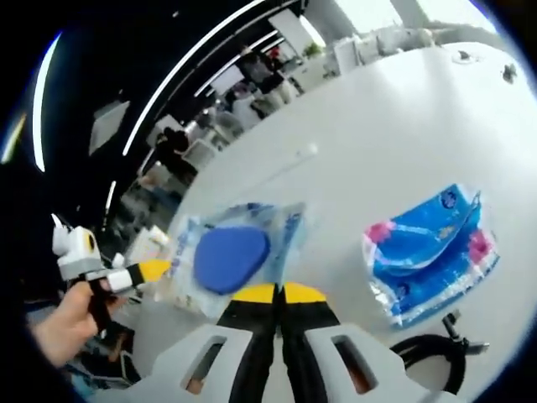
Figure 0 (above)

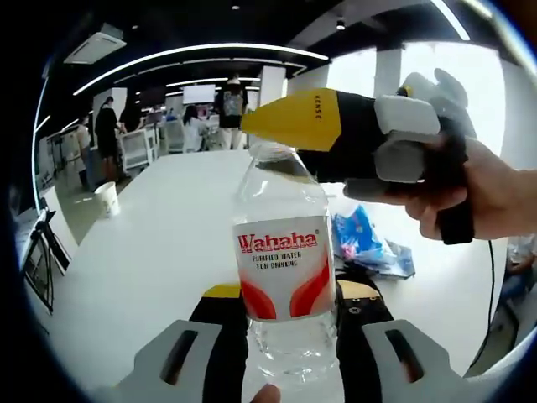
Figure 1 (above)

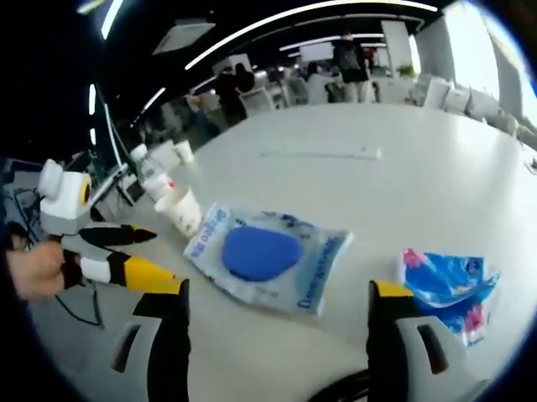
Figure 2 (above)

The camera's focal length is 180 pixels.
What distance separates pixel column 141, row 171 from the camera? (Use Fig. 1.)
Estimated at 188 cm.
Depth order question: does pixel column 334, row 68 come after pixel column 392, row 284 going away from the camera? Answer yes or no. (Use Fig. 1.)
Yes
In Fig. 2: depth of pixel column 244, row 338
Looks like 14 cm.
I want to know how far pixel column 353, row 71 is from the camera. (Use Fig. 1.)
Depth: 266 cm.
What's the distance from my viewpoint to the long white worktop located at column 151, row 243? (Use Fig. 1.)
Close to 27 cm.
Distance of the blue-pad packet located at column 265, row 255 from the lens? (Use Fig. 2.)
Roughly 20 cm.
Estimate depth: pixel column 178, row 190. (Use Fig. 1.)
Pixel column 178, row 190 sits about 48 cm away.
